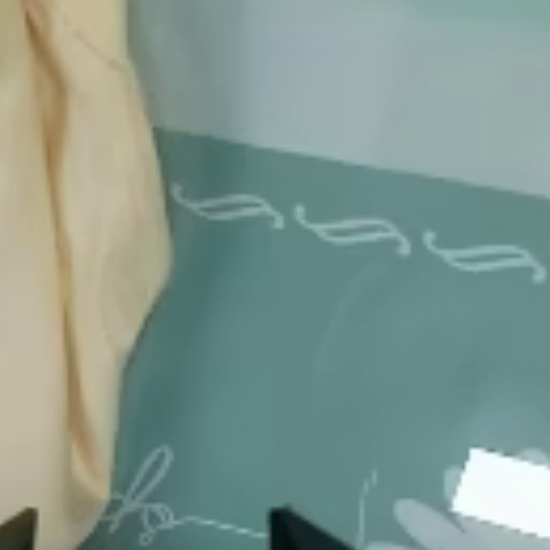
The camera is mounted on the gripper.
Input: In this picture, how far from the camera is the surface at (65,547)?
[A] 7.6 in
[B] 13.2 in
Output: B
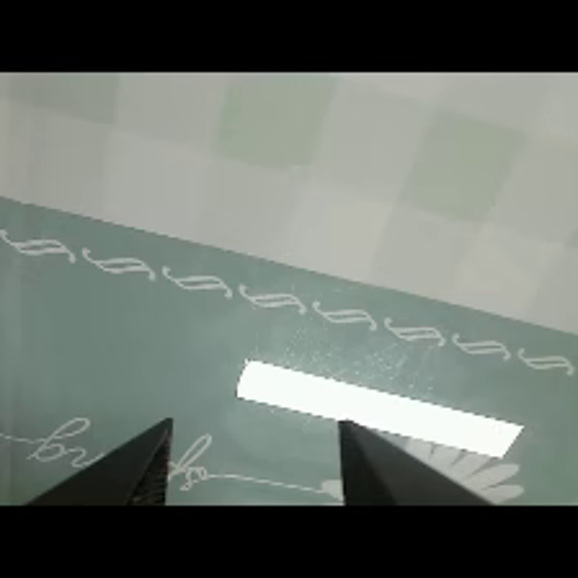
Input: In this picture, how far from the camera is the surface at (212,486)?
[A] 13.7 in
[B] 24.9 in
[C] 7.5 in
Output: A
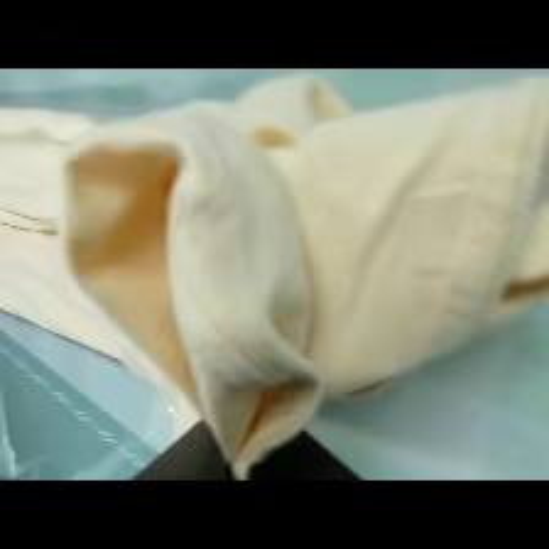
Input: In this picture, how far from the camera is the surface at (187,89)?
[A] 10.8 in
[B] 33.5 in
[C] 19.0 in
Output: A
